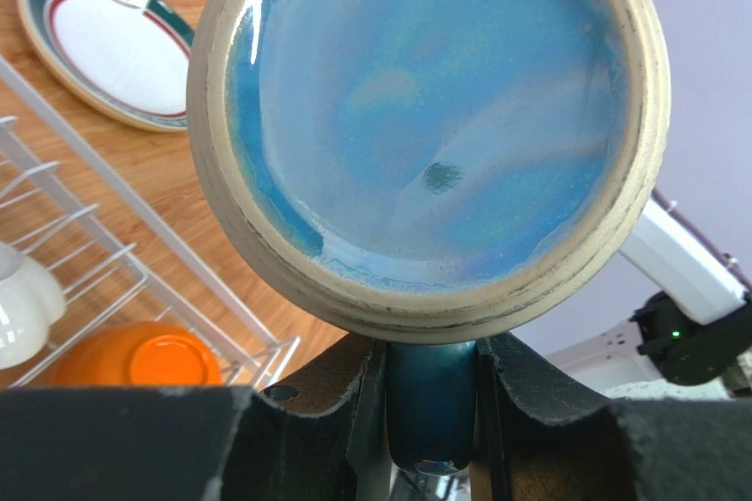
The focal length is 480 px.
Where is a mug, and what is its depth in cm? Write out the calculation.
Position in the image: (11, 290)
Edges: (13, 248), (13, 365)
Size in pixels = 365 - 248 = 117 px
Real size: about 6.9 cm
Depth = focal length * real size / size in pixels = 480 * 6.9 / 117 = 28.3 cm
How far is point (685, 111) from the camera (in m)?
0.713
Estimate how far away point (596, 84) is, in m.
0.087
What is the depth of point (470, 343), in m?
0.105
